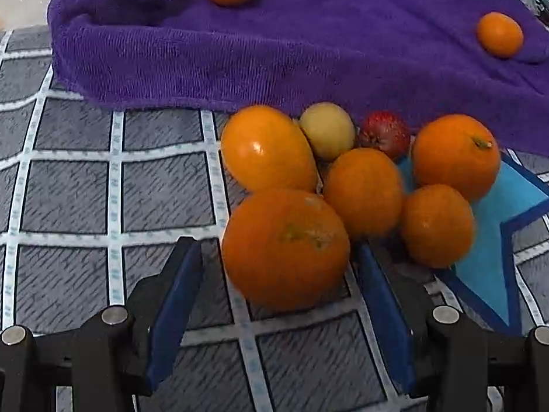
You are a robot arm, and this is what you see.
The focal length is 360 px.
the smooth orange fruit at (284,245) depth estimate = 4 in
